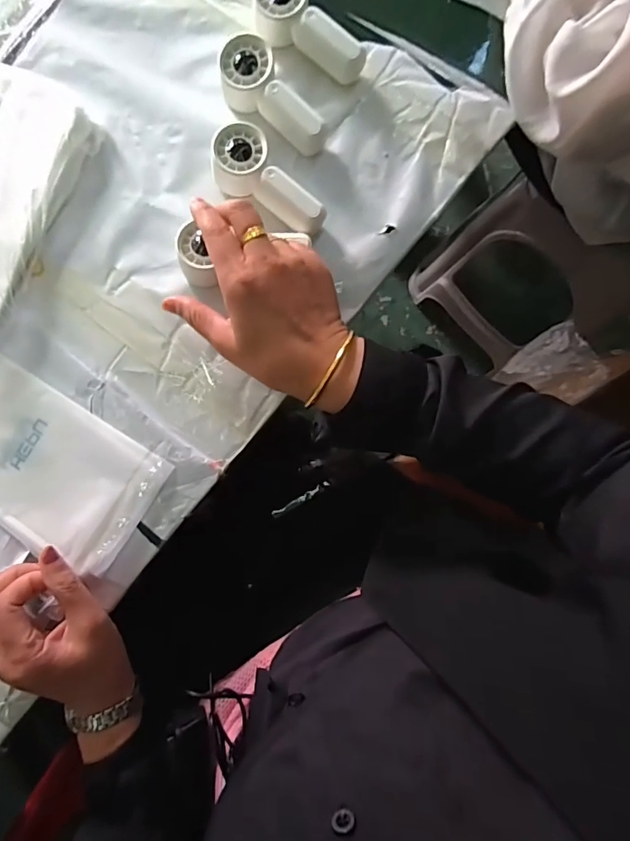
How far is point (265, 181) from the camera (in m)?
0.381
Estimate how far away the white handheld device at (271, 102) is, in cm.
39.9
